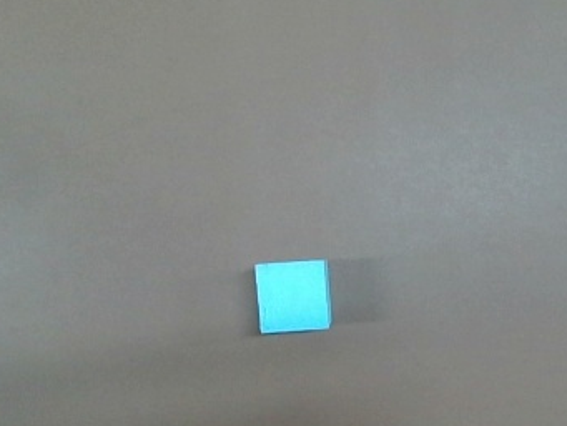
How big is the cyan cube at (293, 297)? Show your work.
Actual size: about 6.1 cm
Edge pixels: (290, 261), (296, 332)
Size in the image = sqrt((296 - 290)^2 + (332 - 261)^2) = 71 px
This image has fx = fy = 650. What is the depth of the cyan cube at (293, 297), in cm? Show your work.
Depth = focal length * actual size / size in the image = 650 * 6.1 / 71 = 55.8 cm
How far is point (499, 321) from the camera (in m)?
0.610
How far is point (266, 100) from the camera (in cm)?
59.2
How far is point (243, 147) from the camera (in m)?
0.596
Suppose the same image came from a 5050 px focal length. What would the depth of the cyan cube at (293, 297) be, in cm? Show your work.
Depth = focal length * actual size / size in the image = 5050 * 6.1 / 71 = 433.9 cm
